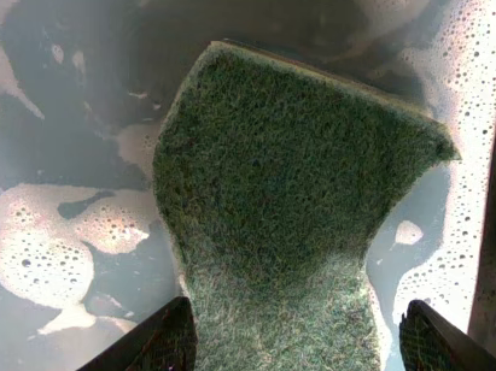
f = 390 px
- Would the green sponge remain out ahead of the end effector after it moves 1.9 inches forward? Yes or no?
- no
- how much sideways and how much vertical for the gripper to target the green sponge
- 0.0 inches left / 1.4 inches up
